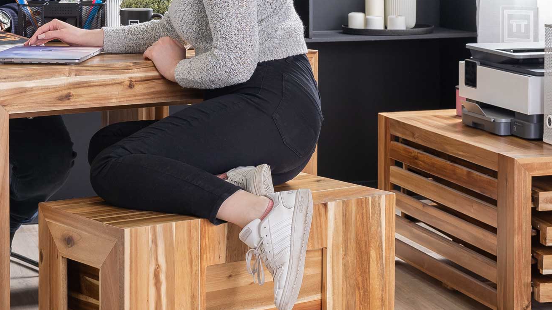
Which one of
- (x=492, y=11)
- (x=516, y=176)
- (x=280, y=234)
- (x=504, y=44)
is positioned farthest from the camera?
(x=492, y=11)

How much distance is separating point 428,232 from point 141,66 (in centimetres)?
115

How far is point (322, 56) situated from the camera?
392 centimetres

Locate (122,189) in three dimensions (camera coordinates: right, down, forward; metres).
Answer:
(-0.28, 0.06, 1.79)

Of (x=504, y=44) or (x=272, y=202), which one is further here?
(x=504, y=44)

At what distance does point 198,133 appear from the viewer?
6.11 ft

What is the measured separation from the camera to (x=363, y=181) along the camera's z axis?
13.3 feet

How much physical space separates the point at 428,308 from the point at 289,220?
97 centimetres

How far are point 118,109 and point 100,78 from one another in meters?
0.76

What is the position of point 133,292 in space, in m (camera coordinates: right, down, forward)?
(-0.24, 0.23, 1.65)

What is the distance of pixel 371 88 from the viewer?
13.1 ft

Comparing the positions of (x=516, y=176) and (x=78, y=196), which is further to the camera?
(x=78, y=196)

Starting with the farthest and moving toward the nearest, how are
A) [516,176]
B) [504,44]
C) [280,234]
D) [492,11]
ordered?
[492,11] > [504,44] > [516,176] > [280,234]

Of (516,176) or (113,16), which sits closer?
(516,176)

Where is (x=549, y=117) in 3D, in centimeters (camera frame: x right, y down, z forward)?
(68, -9, 245)

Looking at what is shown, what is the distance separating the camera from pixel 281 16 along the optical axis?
1.97 metres

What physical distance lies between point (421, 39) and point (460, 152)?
149cm

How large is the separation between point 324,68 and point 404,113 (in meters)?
1.02

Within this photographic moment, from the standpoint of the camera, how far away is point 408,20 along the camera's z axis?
3.79 meters

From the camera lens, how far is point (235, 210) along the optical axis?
1.71m

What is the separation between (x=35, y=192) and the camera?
2.68m

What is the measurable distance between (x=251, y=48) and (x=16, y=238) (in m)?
1.69

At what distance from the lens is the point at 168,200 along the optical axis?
1.75 metres
